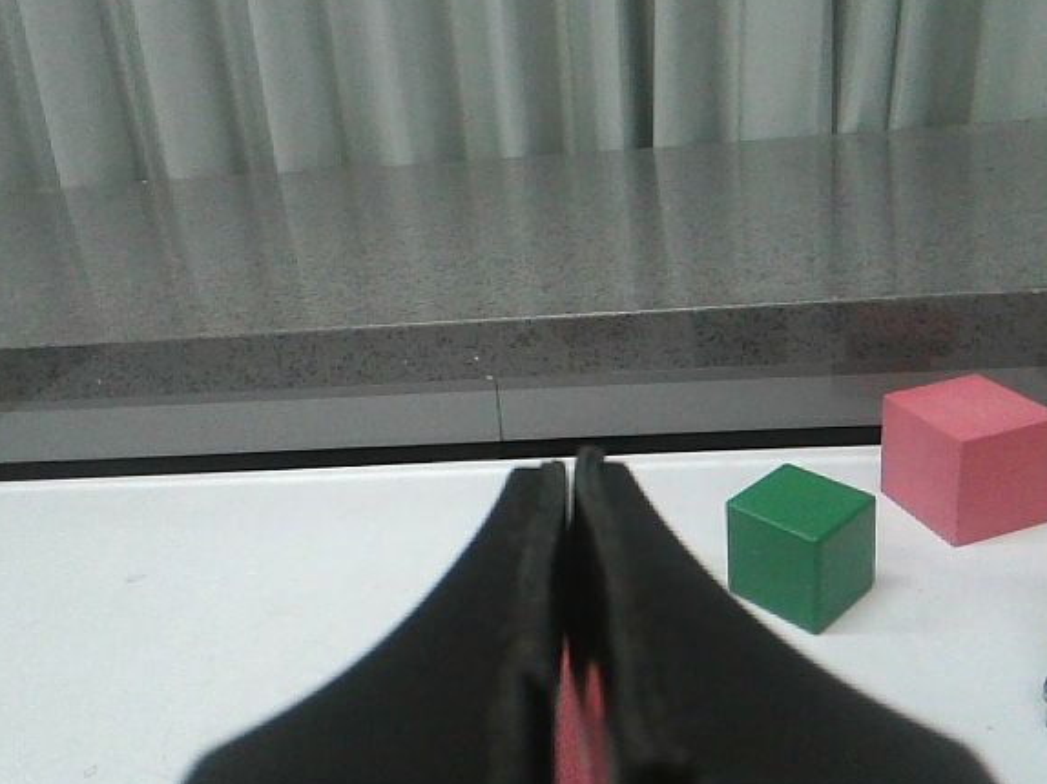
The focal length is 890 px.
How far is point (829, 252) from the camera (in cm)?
62.2
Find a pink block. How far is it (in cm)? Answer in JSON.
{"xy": [969, 445], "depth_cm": 43.6}
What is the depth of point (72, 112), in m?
1.158
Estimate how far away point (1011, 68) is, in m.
1.120
